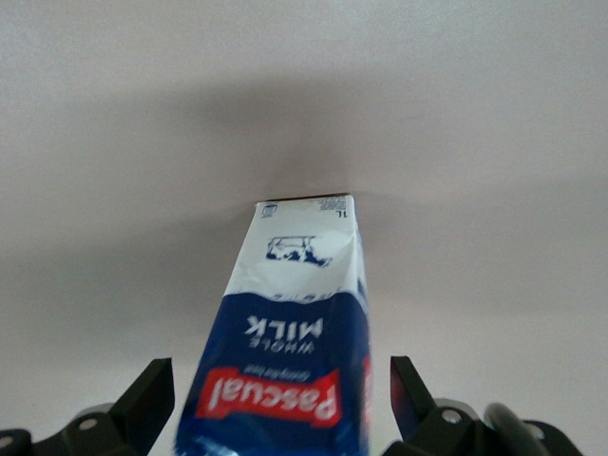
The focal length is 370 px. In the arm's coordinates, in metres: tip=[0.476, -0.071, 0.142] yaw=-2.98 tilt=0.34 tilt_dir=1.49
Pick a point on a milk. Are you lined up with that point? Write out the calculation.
Milk: pixel (295, 324)
Going straight down, the gripper lands at: (305, 225)
Offset right in the image ≈ 0.005 m (measured in the arm's xy plane; from this camera angle, the point appears left of the landing spot)
Offset up in the image ≈ 0.013 m (measured in the arm's xy plane; from this camera angle, the point appears below the landing spot)
Image right, in the arm's axes = (cos(yaw), sin(yaw)) = (cos(-2.98), sin(-2.98)) = (-0.987, -0.161)
Image up, in the arm's axes = (-sin(yaw), cos(yaw)) = (0.161, -0.987)
Move = offset right × image right + offset up × image up = 0.005 × (-0.987, -0.161) + 0.013 × (0.161, -0.987) = (-0.003, -0.014) m
New position = tip + move = (0.476, -0.071) + (-0.003, -0.014) = (0.473, -0.085) m
Length of the move = √((-0.003)² + (-0.014)²) = 0.014 m
Lined up (within 0.02 m)? 0.014 < 0.02, so yes
